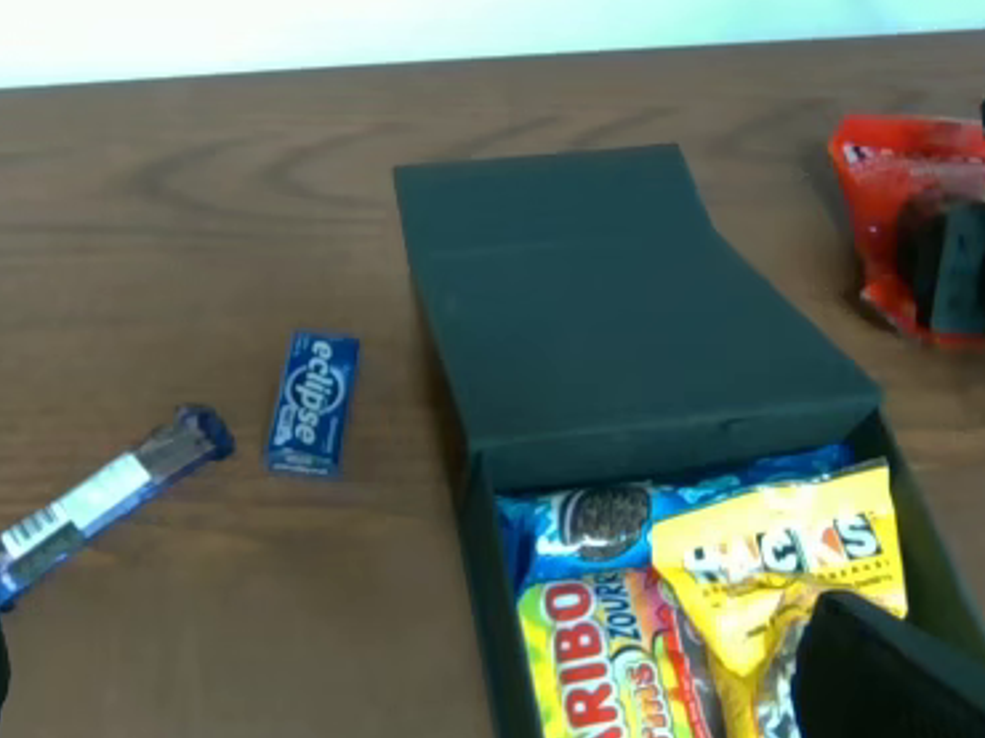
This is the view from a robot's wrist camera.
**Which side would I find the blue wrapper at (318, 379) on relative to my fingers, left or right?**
left

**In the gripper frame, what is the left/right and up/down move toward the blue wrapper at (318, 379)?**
left by 4.1 cm; down by 15.7 cm

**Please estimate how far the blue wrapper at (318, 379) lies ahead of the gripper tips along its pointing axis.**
33.6 cm

